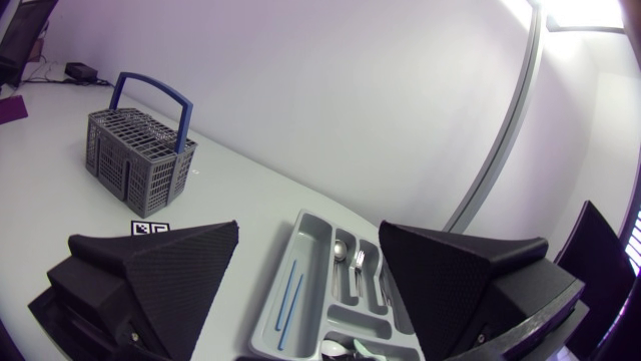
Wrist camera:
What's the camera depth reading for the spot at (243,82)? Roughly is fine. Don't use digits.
twenty-nine inches
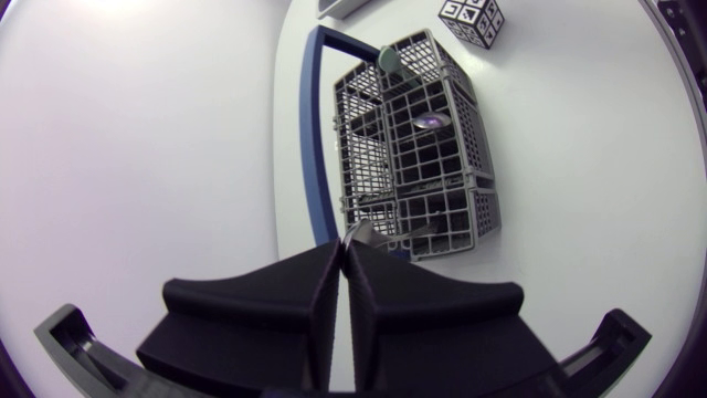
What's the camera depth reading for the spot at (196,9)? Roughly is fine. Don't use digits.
twenty-three inches
